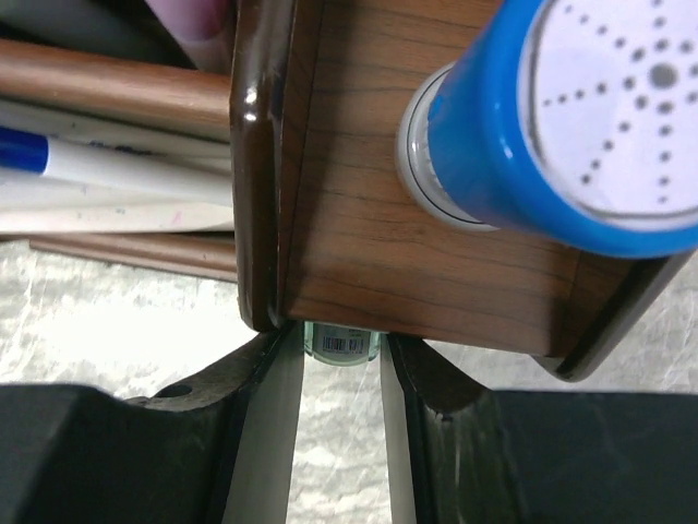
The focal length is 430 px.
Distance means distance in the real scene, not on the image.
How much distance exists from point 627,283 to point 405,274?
46mm

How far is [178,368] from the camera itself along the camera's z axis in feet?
0.651

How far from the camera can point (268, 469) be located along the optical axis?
0.268ft

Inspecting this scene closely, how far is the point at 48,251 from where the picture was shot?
0.566ft

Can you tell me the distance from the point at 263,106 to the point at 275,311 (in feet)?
0.161

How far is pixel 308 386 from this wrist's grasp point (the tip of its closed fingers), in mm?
67

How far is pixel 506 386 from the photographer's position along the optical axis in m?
0.199

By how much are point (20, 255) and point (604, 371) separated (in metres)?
0.272

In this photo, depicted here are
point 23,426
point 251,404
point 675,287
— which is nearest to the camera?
point 23,426

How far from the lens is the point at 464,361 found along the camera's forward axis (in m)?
0.197

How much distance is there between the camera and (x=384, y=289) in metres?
0.102

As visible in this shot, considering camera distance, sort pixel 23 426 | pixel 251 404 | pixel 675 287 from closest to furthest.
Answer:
pixel 23 426 < pixel 251 404 < pixel 675 287

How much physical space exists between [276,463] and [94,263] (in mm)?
148

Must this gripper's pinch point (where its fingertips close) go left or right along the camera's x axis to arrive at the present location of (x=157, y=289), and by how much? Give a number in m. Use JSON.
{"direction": "left", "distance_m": 0.084}

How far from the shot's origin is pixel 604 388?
7.83 inches

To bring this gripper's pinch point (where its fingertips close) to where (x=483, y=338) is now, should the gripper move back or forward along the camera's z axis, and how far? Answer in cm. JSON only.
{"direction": "back", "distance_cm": 4.6}

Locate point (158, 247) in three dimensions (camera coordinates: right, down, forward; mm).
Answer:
(-79, -5, 170)

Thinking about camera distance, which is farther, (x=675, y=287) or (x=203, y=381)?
(x=675, y=287)

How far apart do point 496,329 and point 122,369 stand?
0.176 m

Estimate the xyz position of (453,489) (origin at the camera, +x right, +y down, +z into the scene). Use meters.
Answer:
(0.010, 0.023, 0.044)

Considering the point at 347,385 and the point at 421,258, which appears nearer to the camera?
the point at 421,258

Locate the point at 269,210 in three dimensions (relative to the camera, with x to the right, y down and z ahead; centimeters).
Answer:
(-1.6, -0.9, 7.8)

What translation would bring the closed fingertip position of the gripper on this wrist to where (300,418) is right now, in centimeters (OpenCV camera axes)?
(-2.1, 5.7, 5.3)

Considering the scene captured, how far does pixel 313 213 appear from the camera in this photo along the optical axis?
9.5cm

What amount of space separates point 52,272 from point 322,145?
16.6 cm

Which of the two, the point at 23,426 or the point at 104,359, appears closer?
the point at 23,426

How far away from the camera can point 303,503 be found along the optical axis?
0.211 m
